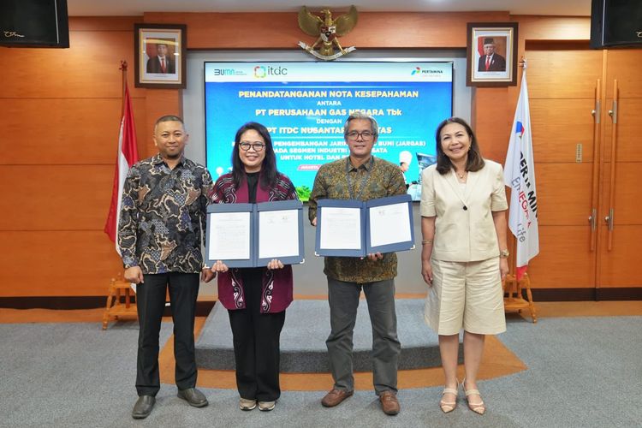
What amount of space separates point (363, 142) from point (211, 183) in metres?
0.80

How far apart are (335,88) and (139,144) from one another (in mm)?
1787

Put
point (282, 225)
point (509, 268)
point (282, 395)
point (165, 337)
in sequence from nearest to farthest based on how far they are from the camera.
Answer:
point (282, 225)
point (282, 395)
point (165, 337)
point (509, 268)

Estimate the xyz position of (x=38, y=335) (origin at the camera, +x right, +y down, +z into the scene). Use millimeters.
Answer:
(-2137, 924, 4027)

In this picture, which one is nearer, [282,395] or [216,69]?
[282,395]

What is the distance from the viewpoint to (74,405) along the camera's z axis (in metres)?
2.81

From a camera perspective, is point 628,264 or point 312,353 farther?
point 628,264

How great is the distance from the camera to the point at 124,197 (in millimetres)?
2600

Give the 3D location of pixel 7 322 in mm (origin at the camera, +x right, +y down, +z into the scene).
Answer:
(-2591, 894, 4391)

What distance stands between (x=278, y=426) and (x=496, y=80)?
3.34 metres

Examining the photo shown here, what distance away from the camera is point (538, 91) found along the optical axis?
482 cm

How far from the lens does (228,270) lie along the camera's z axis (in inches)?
101

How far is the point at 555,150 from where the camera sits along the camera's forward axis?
4844mm

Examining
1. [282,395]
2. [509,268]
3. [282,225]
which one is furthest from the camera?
[509,268]

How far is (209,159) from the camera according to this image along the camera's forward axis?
4602mm

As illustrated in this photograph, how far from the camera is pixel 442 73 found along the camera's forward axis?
4.56 m

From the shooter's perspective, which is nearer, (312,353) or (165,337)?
(312,353)

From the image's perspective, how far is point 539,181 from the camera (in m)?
4.86

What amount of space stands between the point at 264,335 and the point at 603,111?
3.92 m

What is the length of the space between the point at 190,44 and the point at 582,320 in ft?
13.0

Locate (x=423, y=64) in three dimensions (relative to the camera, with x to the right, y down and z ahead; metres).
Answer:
(0.88, -1.28, 4.56)

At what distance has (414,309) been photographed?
13.3ft

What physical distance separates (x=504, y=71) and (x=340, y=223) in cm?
276
